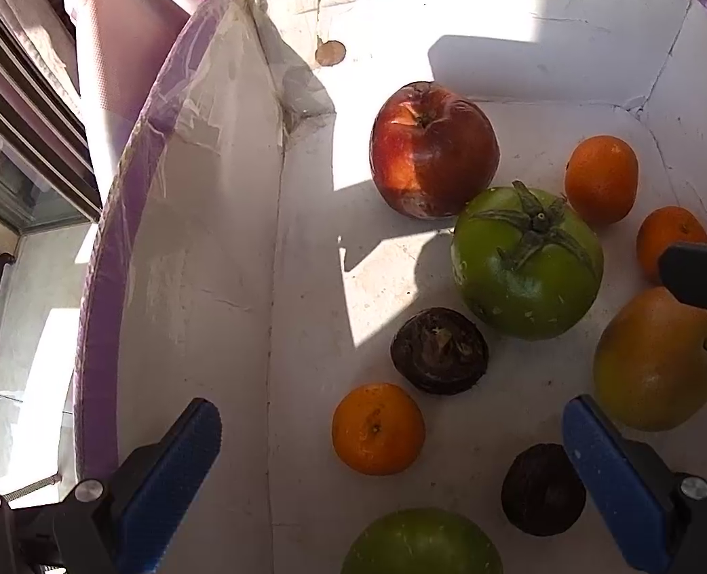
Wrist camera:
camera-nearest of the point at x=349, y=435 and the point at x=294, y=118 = The point at x=349, y=435
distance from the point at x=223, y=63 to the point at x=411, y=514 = 20 cm
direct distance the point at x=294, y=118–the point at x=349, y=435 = 19 cm
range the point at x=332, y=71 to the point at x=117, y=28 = 14 cm
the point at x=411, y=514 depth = 14 cm
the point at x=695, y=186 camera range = 18 cm
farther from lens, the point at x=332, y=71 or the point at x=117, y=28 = The point at x=332, y=71
